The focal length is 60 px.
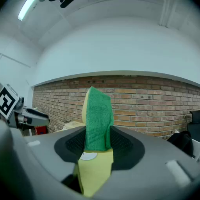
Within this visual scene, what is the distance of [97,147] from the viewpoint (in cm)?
9.1

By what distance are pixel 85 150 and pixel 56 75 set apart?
3.511ft

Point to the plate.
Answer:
[88, 156]

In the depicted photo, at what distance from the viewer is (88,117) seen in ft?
0.337

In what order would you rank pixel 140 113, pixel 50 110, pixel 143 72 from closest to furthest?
pixel 143 72 < pixel 140 113 < pixel 50 110

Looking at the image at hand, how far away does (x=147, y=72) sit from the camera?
0.437m

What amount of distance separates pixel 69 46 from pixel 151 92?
1.459m

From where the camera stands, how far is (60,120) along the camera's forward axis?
83.5cm

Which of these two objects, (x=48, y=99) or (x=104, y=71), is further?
(x=48, y=99)

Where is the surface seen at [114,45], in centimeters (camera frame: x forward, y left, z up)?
(52.8, -17.1, 63.7)

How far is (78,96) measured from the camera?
0.771 m

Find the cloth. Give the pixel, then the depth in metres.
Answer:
[98, 121], 0.105 metres

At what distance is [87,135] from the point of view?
0.094 m

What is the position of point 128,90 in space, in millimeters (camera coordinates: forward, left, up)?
(595, -305, 98)

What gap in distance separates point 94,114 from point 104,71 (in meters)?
0.541

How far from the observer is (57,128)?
0.851 meters

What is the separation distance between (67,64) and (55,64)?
15.09 inches

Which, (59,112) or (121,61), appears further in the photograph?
(59,112)

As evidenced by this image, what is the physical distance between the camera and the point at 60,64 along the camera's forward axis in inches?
30.32
